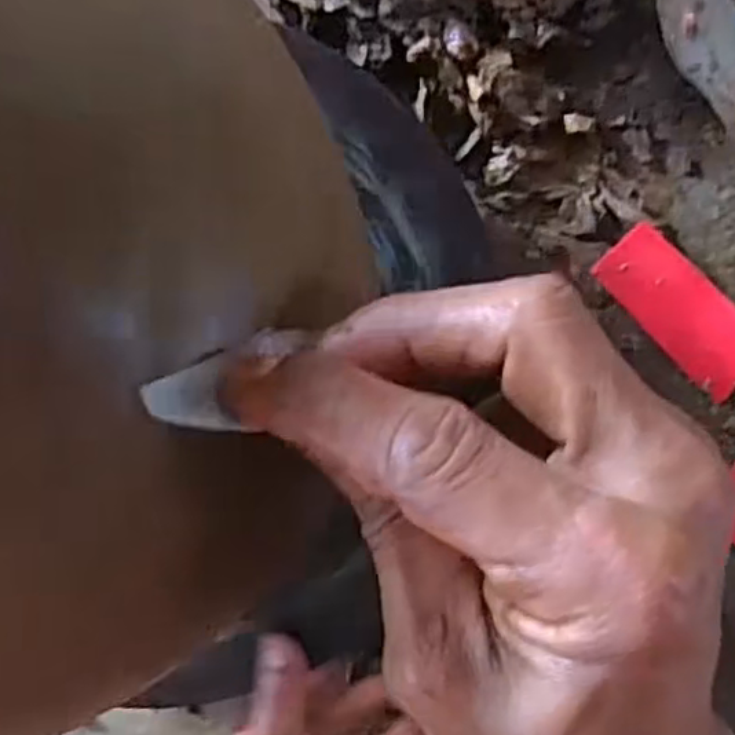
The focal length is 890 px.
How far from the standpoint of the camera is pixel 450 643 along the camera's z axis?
0.586 feet

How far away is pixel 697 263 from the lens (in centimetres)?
51.5

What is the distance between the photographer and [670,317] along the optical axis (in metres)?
0.51

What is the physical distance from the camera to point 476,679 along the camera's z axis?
0.17 metres

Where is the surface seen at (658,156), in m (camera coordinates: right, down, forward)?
(0.178, -0.127, 0.521)

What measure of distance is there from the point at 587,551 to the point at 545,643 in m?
0.02

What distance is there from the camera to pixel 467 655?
0.18m

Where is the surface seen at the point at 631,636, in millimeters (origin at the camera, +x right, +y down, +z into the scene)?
(49, 49, 154)

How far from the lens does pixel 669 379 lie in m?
0.51

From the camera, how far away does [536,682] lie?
0.17 meters

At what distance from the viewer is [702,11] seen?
0.41 m

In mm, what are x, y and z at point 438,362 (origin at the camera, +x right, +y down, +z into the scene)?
(16, -1, 188)

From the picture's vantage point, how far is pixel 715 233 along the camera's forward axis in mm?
515
